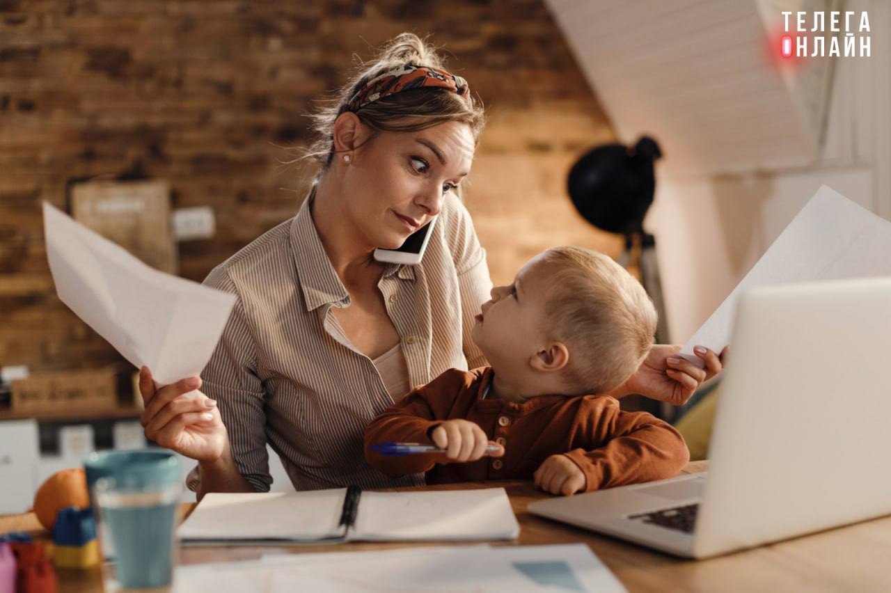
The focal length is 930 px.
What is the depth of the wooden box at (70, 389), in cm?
352.1
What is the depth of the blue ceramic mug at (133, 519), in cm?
73.0
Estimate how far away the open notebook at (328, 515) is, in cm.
99.8
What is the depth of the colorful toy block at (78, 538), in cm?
87.8
